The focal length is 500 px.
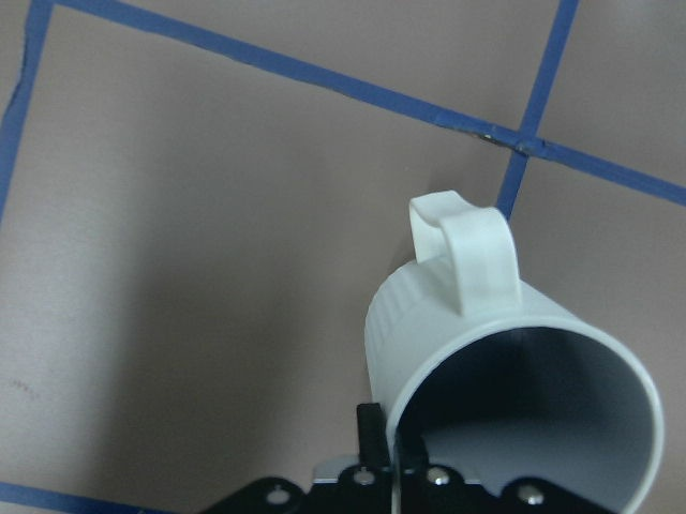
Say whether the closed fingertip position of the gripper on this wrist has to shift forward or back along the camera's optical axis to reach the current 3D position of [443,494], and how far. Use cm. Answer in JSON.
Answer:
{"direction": "back", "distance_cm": 5.3}

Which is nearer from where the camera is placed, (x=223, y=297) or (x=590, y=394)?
(x=590, y=394)

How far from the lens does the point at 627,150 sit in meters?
0.27

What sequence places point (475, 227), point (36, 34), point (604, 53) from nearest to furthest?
1. point (475, 227)
2. point (36, 34)
3. point (604, 53)

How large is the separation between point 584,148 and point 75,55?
26.0 cm

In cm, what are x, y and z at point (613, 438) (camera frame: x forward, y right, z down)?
(16.0, 8.6, 5.8)

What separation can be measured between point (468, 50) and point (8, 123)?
22.5 centimetres

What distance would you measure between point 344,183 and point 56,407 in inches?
7.10

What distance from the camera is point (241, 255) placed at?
249 millimetres

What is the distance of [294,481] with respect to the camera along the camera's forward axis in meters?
0.26

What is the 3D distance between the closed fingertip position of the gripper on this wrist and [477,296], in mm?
56

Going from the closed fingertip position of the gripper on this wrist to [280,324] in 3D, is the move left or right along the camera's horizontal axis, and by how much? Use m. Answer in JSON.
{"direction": "left", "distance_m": 0.046}

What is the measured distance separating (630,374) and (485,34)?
0.604ft

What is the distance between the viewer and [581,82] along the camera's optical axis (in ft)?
0.87

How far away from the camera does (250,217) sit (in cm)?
24.8

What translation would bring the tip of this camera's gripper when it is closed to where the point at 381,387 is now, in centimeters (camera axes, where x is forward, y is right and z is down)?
(0.1, -0.1, -1.6)

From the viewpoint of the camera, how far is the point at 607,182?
0.895 ft

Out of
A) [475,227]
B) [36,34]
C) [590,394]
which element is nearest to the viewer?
[475,227]

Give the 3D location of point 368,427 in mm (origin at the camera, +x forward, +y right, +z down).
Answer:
(141, 6, 48)

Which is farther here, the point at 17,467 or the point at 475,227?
the point at 17,467

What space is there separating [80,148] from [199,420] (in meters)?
0.14

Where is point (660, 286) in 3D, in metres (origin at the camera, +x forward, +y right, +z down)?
(0.284, 0.180, 0.016)

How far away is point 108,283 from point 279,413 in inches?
4.24

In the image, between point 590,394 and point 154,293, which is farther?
point 154,293

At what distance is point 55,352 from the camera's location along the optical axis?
0.790ft

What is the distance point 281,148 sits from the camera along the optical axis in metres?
0.25

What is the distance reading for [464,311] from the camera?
0.14 meters
